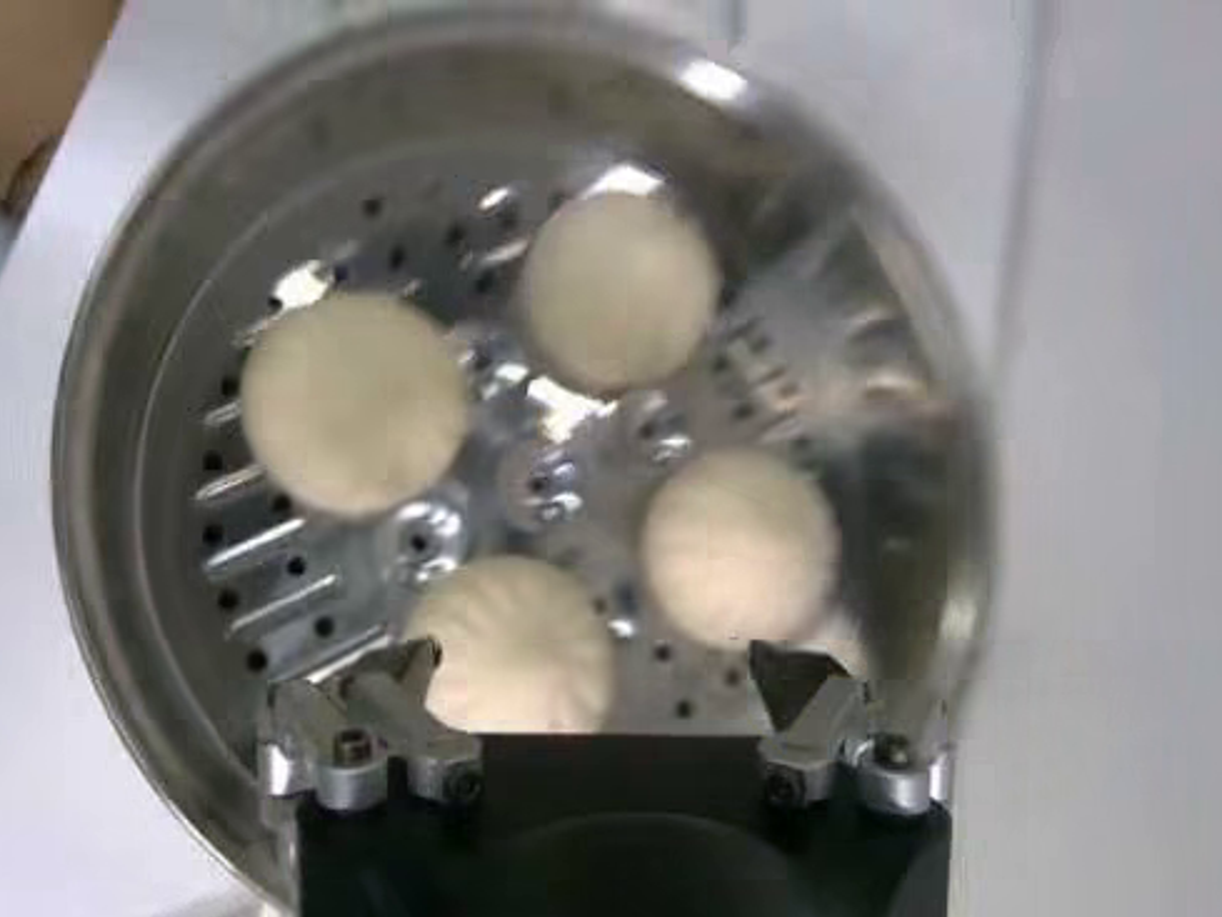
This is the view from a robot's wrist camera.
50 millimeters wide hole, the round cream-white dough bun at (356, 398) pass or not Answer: no
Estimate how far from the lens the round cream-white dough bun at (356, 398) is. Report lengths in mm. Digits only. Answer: 263
